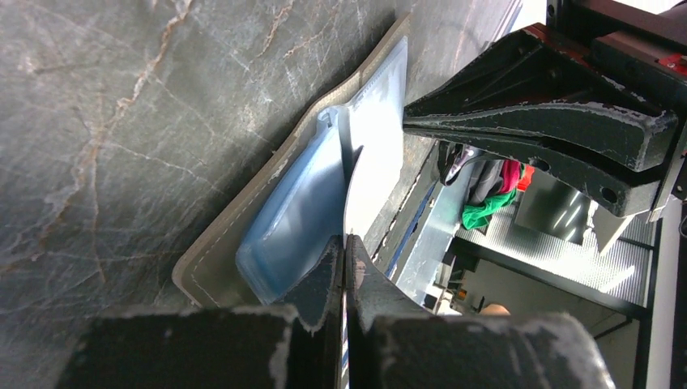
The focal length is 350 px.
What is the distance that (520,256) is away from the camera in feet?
13.02

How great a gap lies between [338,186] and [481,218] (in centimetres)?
80.4

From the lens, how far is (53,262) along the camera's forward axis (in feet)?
0.23

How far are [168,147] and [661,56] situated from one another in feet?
0.54

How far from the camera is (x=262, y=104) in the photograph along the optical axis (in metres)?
0.11

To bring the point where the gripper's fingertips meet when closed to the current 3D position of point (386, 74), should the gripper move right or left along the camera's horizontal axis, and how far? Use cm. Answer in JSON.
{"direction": "right", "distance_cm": 1.9}

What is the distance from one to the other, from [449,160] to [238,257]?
31.5cm

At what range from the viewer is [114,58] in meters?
0.07

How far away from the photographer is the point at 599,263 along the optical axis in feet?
12.13

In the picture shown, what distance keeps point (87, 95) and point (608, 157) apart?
170 millimetres

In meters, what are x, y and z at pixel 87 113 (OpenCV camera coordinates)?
(-0.050, -0.015, 0.066)

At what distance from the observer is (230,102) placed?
9.6 cm

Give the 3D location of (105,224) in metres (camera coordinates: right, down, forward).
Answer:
(-0.053, 0.006, 0.076)

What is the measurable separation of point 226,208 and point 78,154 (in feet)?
0.15

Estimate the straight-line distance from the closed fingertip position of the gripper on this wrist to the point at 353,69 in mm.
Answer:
73

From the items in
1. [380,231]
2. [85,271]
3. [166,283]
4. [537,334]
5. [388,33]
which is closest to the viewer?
[537,334]

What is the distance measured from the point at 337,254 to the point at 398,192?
17.7cm

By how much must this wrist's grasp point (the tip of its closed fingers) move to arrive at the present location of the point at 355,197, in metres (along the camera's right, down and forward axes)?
(0.005, -0.018, 0.021)

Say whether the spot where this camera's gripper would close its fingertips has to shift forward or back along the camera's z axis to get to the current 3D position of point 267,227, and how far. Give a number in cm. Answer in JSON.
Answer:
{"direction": "back", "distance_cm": 3.5}

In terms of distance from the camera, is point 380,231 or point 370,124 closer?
point 370,124

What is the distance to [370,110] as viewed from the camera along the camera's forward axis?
0.16 m

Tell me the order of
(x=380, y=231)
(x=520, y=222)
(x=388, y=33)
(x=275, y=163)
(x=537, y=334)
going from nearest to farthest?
(x=537, y=334)
(x=275, y=163)
(x=388, y=33)
(x=380, y=231)
(x=520, y=222)

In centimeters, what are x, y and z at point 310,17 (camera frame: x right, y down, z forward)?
(-1.3, -5.8, 11.4)

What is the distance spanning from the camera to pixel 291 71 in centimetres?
11.4

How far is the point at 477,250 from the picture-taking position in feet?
13.94

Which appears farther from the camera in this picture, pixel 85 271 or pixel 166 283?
pixel 166 283

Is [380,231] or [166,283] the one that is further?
[380,231]
